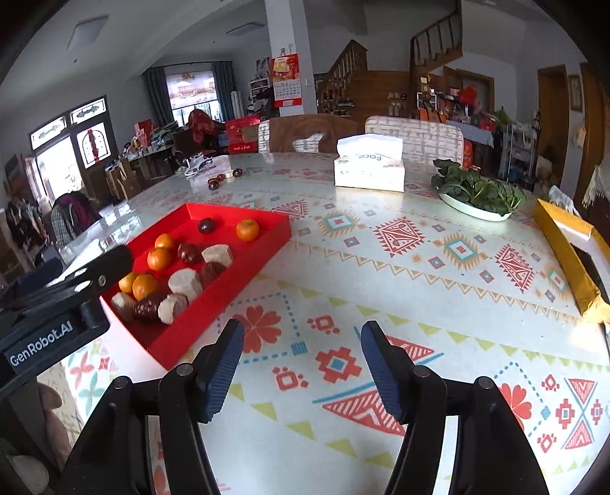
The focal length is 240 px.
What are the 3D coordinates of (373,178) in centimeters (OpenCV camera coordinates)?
(13.7, -16.2, 41.4)

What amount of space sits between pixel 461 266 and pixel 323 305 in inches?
7.05

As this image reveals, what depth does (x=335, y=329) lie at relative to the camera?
0.199 metres

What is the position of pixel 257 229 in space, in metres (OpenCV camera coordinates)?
(-0.059, -0.045, 0.313)

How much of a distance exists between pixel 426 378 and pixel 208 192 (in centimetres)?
59.5

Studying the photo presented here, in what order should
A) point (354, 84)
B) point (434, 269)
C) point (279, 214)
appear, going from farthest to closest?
point (354, 84), point (279, 214), point (434, 269)

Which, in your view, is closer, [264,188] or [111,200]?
[264,188]

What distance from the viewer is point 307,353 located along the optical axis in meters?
0.184

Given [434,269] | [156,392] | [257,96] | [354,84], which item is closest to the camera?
[156,392]

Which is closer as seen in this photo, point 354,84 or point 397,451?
point 397,451

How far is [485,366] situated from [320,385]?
144 mm

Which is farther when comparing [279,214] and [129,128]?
[129,128]

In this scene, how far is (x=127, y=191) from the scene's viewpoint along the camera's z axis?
3204 mm

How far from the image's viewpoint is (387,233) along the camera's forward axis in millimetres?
307

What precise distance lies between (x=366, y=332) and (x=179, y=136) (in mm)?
3866

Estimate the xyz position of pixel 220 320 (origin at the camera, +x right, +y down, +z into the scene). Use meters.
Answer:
(-0.081, 0.057, 0.220)

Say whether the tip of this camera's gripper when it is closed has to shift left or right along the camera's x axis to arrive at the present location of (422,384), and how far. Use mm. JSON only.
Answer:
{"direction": "right", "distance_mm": 40}

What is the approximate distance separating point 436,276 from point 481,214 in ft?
0.654

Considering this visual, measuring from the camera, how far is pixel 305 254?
0.289 m

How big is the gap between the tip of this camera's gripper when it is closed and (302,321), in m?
0.083

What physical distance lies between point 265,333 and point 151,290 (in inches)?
5.60

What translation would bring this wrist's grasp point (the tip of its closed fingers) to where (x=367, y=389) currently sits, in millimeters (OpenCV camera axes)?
(48, 58, 23)

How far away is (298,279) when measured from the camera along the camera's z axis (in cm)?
25.6

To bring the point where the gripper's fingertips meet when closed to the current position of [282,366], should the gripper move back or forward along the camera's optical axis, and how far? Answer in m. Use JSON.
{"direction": "forward", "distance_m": 0.047}

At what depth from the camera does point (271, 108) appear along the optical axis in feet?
7.974

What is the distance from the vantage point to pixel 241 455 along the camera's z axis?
118mm

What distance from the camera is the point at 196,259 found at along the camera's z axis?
291 mm
